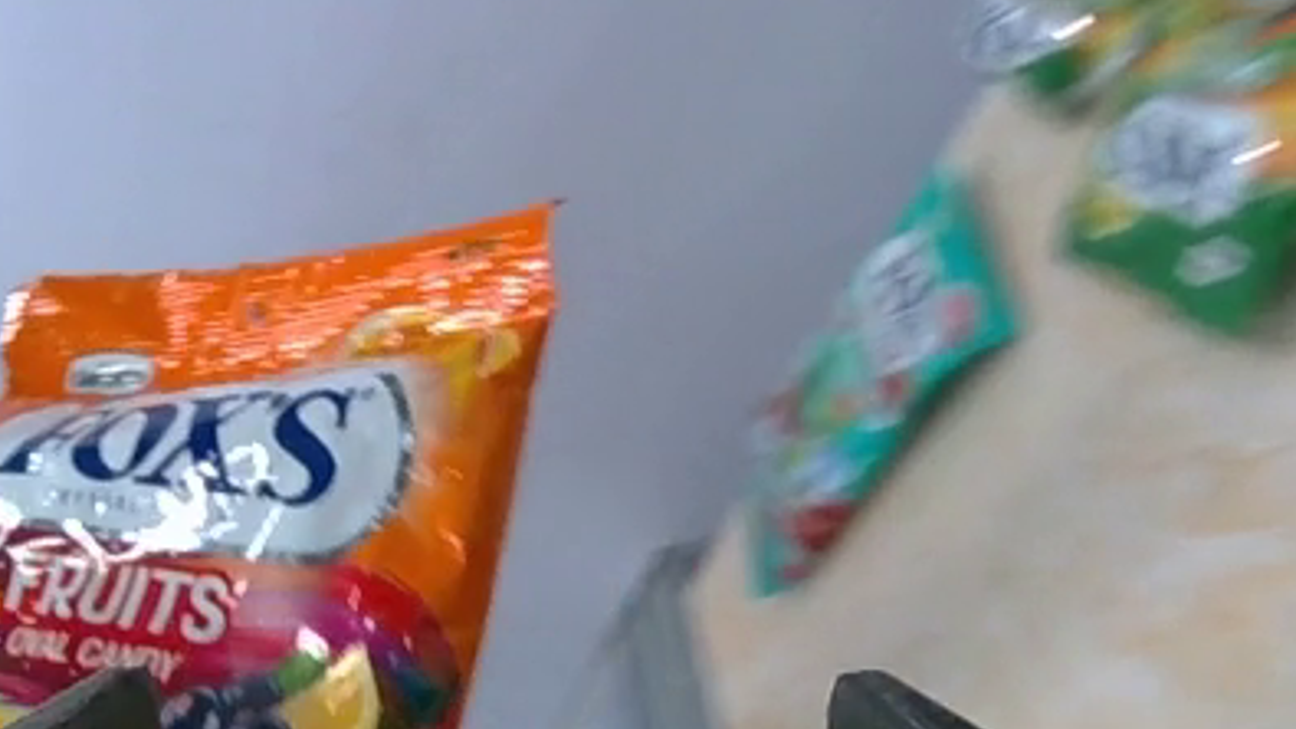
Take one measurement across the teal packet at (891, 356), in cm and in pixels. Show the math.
Real span ≈ 17.4 cm
Edges: (752, 532), (987, 236)
Span in the image = √((987 − 752)² + (532 − 236)²) = 378 px
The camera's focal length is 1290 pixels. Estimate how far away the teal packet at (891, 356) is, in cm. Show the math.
Depth = focal length × real span ÷ span in the image = 1290 × 17.4 ÷ 378 = 59.4 cm
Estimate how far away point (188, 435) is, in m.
0.226
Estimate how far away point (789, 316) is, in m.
0.742
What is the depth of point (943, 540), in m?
0.499
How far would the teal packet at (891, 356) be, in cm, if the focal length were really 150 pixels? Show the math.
Depth = focal length × real span ÷ span in the image = 150 × 17.4 ÷ 378 = 6.9 cm
